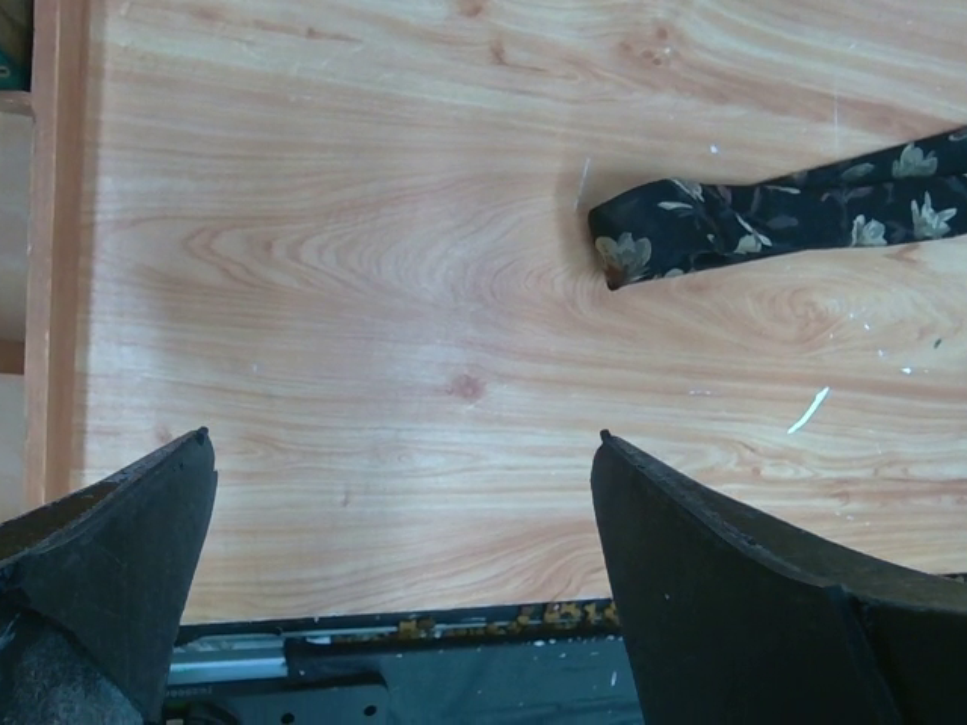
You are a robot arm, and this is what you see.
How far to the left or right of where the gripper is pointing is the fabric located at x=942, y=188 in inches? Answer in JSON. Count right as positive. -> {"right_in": 11.0}
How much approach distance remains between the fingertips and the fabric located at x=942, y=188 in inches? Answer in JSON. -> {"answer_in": 8.1}
